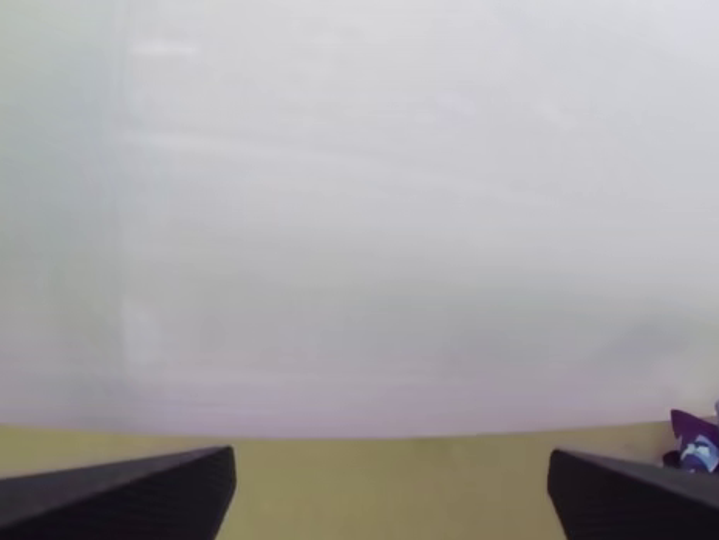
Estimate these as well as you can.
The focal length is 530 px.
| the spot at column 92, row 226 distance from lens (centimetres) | 46.1 |
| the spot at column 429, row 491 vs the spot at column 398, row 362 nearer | spot at column 429, row 491 |
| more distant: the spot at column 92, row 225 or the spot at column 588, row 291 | spot at column 588, row 291 |
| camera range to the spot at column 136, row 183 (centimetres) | 44.6 |
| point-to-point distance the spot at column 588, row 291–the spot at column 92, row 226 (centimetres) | 59.1 |
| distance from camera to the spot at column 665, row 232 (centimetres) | 61.4 |
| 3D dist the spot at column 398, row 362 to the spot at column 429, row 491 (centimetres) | 18.9 |
